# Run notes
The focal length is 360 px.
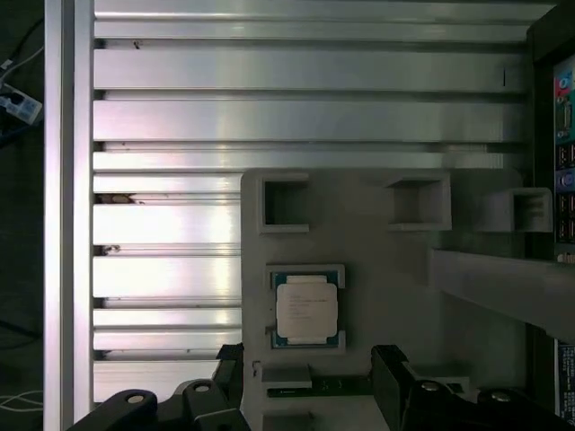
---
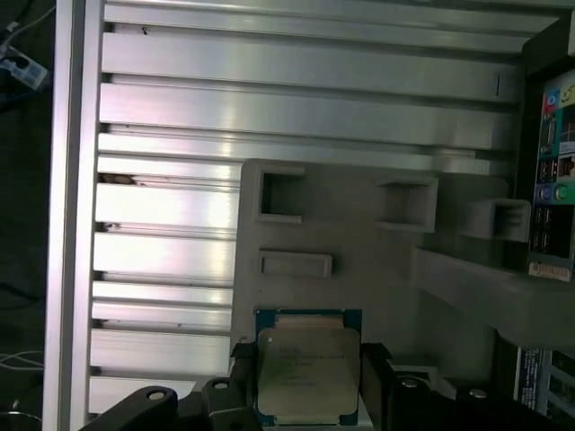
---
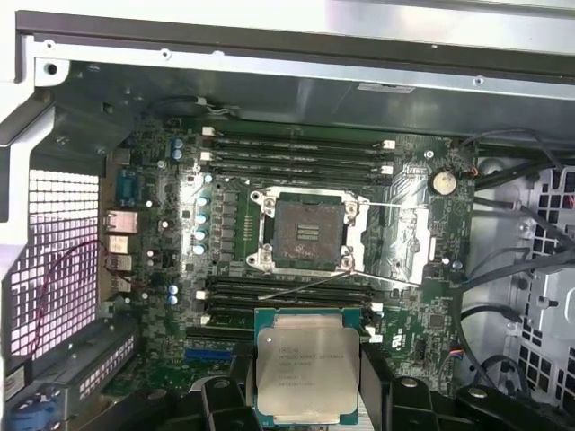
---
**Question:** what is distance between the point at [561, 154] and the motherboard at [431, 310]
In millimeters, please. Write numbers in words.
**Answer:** One hundred seventy-eight millimetres.

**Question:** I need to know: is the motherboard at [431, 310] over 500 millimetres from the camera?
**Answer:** No.

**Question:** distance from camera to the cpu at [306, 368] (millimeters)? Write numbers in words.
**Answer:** One hundred forty-four millimetres.

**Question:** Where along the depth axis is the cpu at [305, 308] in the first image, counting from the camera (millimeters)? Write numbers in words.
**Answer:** Two hundred fifty millimetres.

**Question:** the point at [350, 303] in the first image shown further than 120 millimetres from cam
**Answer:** Yes.

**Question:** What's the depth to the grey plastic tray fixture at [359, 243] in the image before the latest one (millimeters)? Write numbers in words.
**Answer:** Two hundred eighty-four millimetres.

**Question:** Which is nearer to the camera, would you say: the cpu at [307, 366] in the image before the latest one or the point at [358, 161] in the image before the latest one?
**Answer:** The cpu at [307, 366] in the image before the latest one.

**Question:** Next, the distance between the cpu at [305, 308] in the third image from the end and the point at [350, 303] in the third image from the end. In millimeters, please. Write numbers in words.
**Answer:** Thirty-eight millimetres.

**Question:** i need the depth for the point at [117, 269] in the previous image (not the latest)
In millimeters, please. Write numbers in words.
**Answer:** Two hundred eighty-seven millimetres.

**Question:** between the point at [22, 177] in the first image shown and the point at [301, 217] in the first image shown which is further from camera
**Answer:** The point at [22, 177] in the first image shown.

